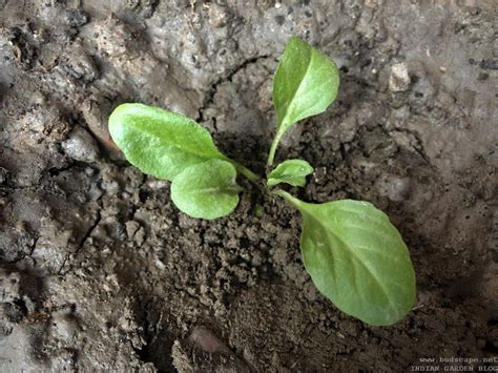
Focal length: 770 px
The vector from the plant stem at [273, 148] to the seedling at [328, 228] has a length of 2.2 centimeters.
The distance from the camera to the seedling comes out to 15.2 centimeters.
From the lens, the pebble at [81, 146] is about 15.7 centimeters away.
